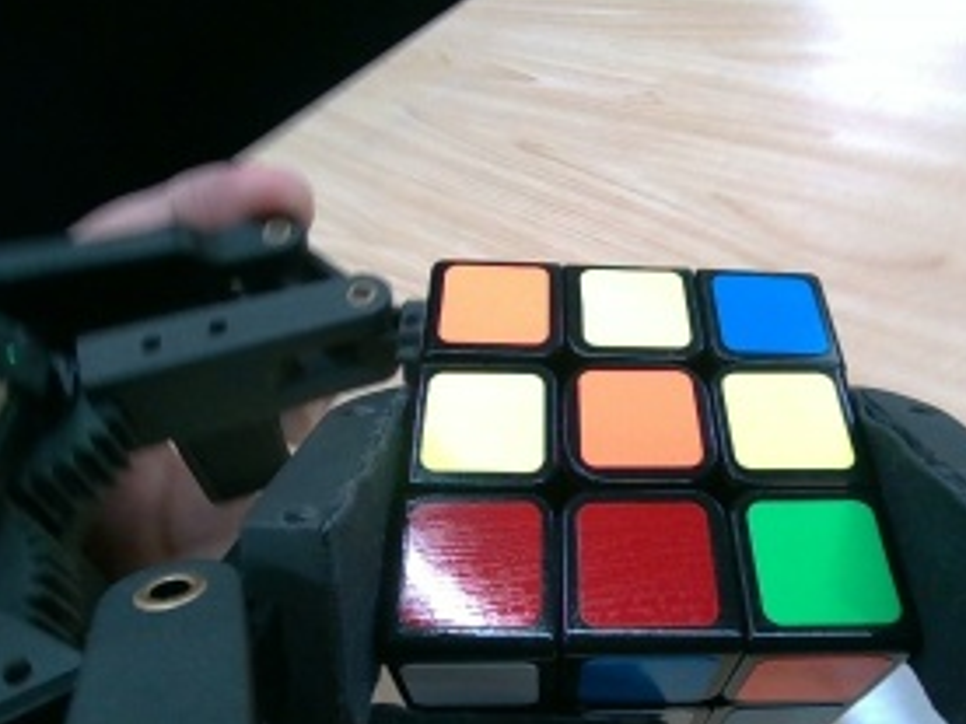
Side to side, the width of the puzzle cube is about 0.053 metres.
